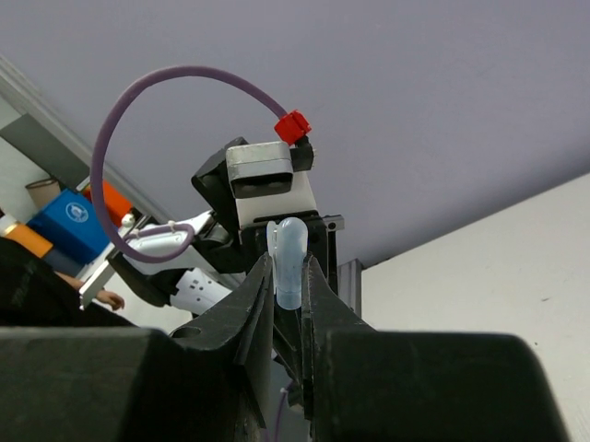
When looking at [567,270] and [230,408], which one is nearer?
[230,408]

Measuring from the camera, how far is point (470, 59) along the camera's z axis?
586 millimetres

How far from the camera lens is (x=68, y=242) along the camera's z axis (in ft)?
8.187

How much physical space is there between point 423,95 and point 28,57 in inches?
28.71

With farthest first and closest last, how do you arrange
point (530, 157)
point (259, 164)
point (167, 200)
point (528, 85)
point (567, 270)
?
point (167, 200) → point (530, 157) → point (528, 85) → point (567, 270) → point (259, 164)

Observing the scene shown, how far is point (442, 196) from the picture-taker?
29.29 inches

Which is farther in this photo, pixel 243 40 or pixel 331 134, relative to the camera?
pixel 331 134

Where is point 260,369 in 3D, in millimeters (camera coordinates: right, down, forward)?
(-11, 40, 95)

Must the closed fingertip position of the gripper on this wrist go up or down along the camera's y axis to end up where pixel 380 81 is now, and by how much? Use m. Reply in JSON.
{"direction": "up", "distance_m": 0.257}

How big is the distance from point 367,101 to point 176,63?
347 mm

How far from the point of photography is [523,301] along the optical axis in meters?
0.542

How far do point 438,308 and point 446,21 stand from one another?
470mm

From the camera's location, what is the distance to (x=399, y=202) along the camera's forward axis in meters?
0.764

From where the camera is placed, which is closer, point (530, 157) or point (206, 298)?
point (206, 298)

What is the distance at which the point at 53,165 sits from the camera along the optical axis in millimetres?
849

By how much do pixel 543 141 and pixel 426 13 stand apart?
0.318 m

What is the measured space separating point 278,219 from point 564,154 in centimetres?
64.4

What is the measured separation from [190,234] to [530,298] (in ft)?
1.635

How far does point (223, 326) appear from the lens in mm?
79

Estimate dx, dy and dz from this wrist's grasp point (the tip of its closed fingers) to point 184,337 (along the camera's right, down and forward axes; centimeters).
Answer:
(-1.8, 0.5, -7.8)

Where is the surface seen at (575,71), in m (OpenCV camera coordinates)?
(0.443, -0.240, 0.580)

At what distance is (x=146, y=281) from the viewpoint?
0.555 m

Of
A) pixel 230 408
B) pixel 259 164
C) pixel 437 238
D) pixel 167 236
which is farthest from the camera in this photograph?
pixel 437 238

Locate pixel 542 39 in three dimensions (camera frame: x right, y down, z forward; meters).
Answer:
(0.375, -0.282, 0.559)

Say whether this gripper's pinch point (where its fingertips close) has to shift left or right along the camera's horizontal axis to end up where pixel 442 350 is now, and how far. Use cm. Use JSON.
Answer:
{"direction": "right", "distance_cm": 1.8}

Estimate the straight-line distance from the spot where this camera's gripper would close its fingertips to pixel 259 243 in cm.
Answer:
11.0

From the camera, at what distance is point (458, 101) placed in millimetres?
628
